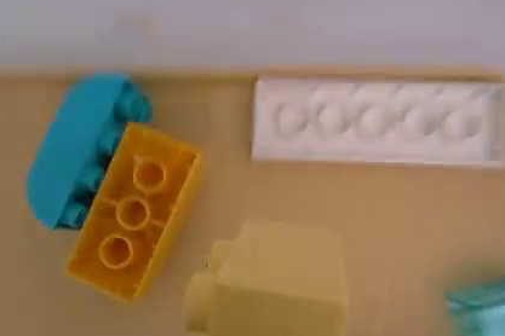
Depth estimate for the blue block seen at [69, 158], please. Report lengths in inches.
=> approx. 6.8 in
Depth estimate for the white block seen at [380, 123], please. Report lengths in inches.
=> approx. 7.0 in
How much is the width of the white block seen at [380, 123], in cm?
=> approx. 3.1 cm
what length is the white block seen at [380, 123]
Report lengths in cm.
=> approx. 9.3 cm
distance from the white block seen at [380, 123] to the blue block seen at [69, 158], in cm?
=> approx. 11.6 cm
